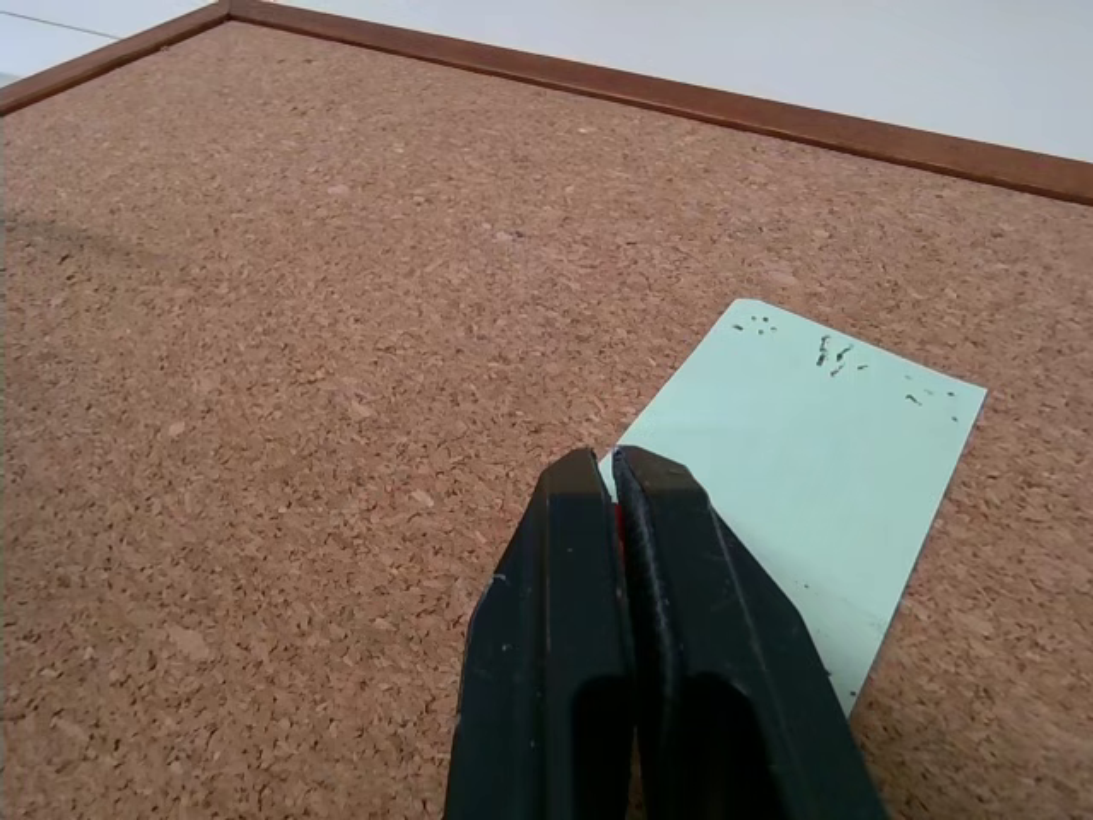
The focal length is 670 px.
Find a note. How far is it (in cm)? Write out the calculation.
Location: (801, 460)
Edges: (627, 429), (917, 553)
Size in the image = √((917 − 627)² + (553 − 429)²) = 315 px
Physical size ≈ 5.1 cm
Depth = focal length × physical size / size in the image = 670 × 5.1 / 315 = 10.8 cm
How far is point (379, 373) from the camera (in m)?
0.14
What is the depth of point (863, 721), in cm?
8.8
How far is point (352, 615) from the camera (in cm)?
10.1
